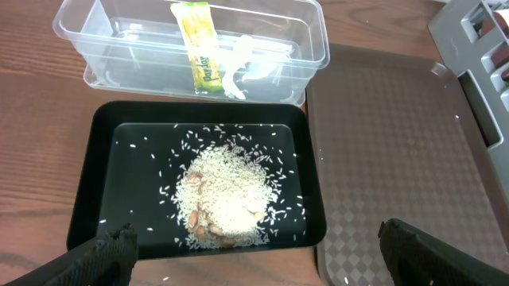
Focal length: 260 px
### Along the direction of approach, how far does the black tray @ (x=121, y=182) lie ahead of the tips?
19cm

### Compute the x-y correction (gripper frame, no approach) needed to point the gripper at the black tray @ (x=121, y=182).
17cm left, 11cm down

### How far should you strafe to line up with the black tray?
17cm left

